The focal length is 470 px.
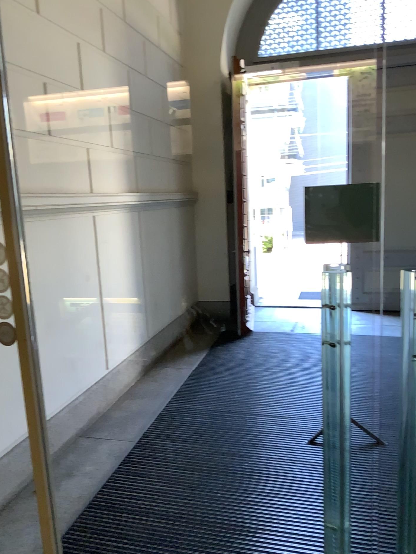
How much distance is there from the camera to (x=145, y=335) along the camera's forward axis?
4.85 m

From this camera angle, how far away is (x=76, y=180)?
3.63 meters

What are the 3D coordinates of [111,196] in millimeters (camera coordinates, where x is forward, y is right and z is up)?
(4192, -857, 721)

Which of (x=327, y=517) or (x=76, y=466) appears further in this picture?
(x=76, y=466)

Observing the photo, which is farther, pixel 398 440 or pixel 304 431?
pixel 304 431

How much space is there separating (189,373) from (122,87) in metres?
2.82

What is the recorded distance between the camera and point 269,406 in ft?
13.1

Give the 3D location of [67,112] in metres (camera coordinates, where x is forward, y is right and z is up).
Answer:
(3.48, -1.04, 1.23)

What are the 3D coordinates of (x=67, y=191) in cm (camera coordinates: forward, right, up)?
(352, -105, 64)

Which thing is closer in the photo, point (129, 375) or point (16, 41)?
point (16, 41)

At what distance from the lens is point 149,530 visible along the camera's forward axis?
2.58 meters

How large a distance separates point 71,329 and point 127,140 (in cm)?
188

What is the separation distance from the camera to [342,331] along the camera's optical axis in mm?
1531

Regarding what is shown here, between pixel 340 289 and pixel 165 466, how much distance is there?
2188 mm

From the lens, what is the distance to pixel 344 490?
2.32 m

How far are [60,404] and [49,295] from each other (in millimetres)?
851

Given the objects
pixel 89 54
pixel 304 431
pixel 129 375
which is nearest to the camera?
pixel 304 431

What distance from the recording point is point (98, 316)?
399 cm

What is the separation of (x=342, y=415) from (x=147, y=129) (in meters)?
3.91

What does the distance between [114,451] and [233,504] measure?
1.02 meters

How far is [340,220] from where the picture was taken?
3.33 m

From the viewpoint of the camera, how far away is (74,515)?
2612mm

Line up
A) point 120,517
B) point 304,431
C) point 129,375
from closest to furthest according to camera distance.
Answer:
point 120,517, point 304,431, point 129,375
